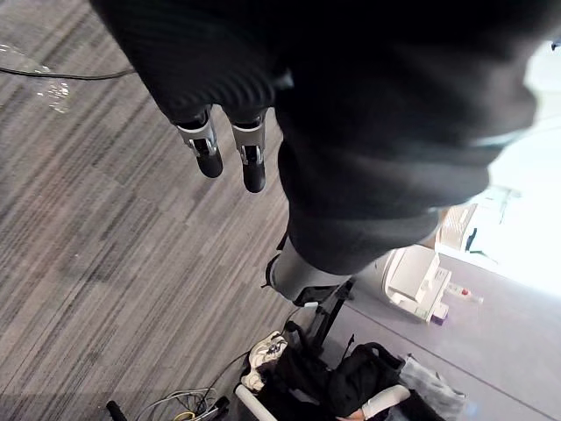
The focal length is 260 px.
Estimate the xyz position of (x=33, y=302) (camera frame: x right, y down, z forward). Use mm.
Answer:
(-580, 186, 615)

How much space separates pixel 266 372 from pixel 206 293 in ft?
2.118

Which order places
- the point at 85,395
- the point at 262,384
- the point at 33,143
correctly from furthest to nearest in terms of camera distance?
the point at 262,384 > the point at 85,395 > the point at 33,143

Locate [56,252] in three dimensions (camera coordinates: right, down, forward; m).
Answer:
(-0.530, 0.071, 0.619)

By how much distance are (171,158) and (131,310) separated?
46.7 cm

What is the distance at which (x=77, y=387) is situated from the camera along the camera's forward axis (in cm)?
75.5

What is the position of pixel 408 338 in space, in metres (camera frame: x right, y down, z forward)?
(0.763, 0.728, 1.669)

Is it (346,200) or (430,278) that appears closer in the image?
(346,200)

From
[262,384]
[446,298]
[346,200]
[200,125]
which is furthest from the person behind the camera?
[446,298]

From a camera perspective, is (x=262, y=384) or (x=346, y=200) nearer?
(x=346, y=200)

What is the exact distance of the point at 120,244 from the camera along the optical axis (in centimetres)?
72.1

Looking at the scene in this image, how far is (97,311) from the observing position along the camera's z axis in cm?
73.3

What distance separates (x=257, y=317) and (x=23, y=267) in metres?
0.917

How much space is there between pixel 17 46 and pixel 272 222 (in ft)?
2.832

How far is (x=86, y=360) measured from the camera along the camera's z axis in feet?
2.464

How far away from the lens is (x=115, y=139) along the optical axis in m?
0.631

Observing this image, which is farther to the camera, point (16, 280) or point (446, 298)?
point (446, 298)

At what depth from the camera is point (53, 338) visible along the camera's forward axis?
26.44 inches

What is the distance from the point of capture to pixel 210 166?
16.9cm

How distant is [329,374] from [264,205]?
84.4cm

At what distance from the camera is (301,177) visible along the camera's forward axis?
66mm

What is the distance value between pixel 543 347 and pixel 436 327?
19.44 inches

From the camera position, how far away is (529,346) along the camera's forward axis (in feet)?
4.599
